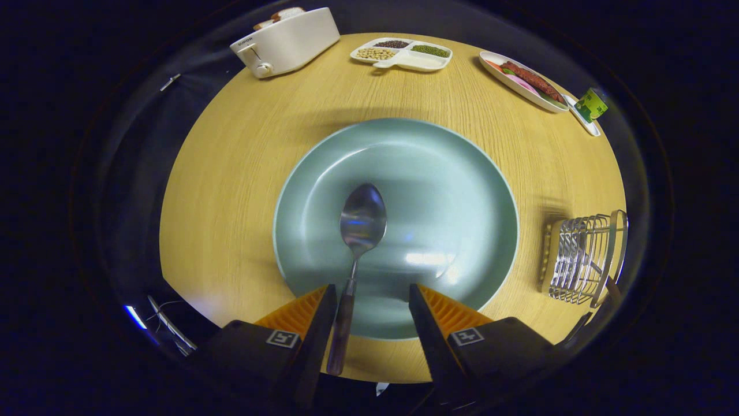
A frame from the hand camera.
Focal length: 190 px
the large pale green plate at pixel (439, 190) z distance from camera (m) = 0.161
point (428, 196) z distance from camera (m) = 0.162
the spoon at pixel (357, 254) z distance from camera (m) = 0.158
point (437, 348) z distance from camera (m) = 0.066
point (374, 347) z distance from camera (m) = 0.152
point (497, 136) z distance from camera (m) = 0.169
